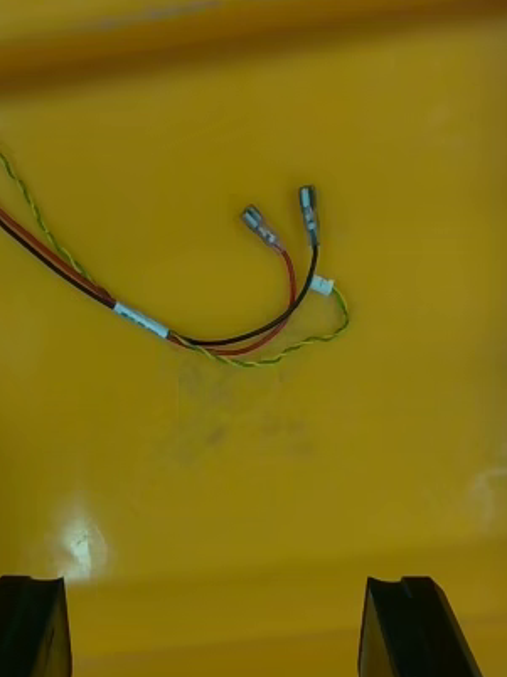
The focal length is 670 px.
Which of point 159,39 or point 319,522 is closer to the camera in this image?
point 159,39

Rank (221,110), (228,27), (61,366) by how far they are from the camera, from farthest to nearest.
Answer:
(61,366), (221,110), (228,27)

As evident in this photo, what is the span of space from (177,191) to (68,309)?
0.213ft

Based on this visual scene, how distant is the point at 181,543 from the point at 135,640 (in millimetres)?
59

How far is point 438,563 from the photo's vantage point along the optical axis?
1.020 feet

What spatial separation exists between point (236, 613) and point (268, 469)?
7.7cm

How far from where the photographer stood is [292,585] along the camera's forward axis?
0.313m

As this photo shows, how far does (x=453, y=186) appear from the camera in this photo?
24.9 cm

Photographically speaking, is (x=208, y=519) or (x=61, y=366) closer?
(x=61, y=366)

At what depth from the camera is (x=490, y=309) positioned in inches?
10.53

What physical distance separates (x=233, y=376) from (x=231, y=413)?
0.017m

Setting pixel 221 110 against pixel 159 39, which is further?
pixel 221 110

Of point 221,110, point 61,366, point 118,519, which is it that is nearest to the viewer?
point 221,110

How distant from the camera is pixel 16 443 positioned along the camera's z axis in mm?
284

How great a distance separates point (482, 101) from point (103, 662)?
29.5 cm

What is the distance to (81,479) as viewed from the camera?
11.43 inches

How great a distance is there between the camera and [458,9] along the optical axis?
0.742ft

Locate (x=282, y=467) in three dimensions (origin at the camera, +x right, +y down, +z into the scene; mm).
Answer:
(12, 54, 291)

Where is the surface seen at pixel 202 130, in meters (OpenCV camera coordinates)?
(-0.019, -0.077, 0.239)

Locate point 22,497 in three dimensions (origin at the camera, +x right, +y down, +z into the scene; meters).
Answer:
(-0.101, 0.069, 0.293)

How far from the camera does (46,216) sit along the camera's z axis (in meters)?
0.249

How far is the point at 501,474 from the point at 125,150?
206 mm

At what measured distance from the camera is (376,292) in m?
0.263
